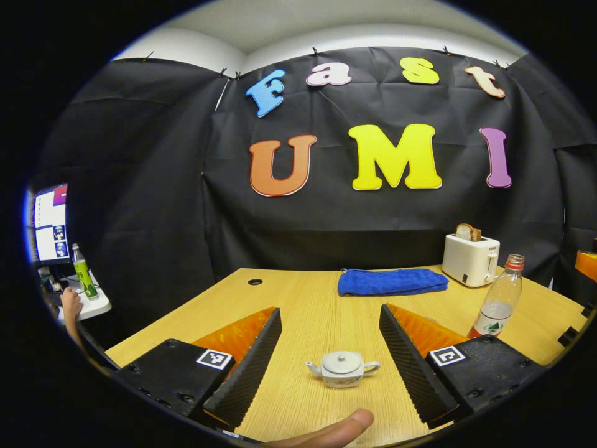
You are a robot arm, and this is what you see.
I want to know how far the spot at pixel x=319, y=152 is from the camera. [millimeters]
About 740 millimeters from the camera.
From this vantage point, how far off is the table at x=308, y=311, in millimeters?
Its depth is about 446 millimeters.
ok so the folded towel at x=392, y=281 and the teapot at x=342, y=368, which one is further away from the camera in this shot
Farther: the folded towel
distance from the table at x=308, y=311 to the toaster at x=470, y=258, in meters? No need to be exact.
Somewhere around 0.48 meters.
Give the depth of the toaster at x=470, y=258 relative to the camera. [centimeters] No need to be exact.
Maybe 39 centimeters.
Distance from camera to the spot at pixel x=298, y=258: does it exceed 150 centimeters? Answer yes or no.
no
